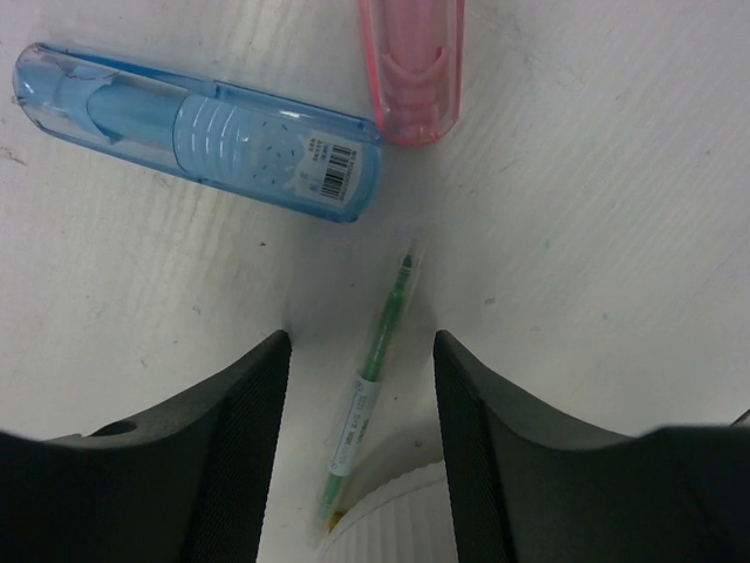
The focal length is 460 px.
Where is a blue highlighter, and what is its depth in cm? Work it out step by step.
Position in the image: (308, 158)
Endpoints: (182, 177), (208, 81)
Apparent span = √((208 - 182)² + (177 - 81)²) = 99 px
Actual span ≈ 2.4 cm
Distance = focal length × actual span / apparent span = 460 × 2.4 / 99 = 11.2 cm
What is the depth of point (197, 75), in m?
0.110
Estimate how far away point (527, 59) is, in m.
0.114
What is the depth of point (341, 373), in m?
0.160
